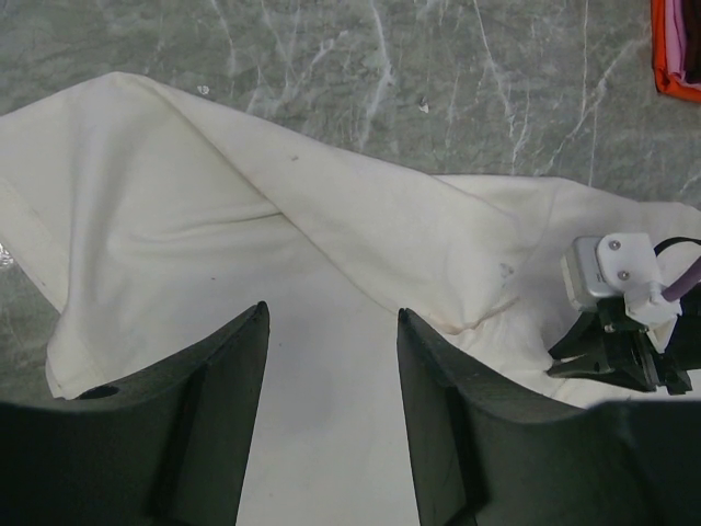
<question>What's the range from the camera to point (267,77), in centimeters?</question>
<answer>Its depth is about 30.3 cm.</answer>
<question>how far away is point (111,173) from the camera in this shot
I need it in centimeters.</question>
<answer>Approximately 26.2 cm.</answer>
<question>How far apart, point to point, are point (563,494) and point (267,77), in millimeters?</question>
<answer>Estimated: 314 mm.</answer>
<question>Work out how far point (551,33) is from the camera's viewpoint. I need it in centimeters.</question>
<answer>42.2 cm, roughly.</answer>
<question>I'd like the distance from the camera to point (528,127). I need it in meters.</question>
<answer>It's 0.408 m away.</answer>
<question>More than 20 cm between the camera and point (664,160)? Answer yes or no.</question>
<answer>yes</answer>
